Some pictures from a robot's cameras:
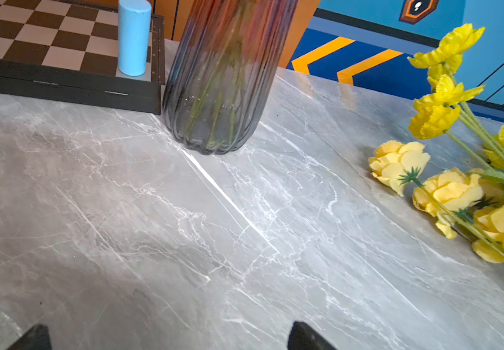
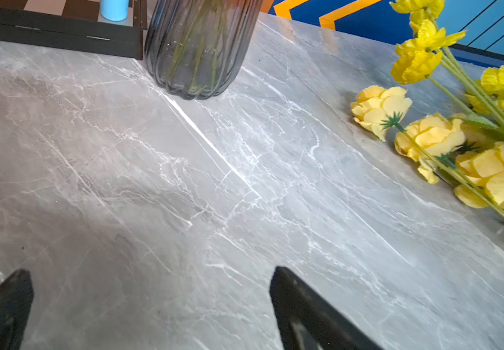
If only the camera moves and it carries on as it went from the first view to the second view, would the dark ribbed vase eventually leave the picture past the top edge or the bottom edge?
the top edge
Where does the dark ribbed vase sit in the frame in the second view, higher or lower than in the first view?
higher
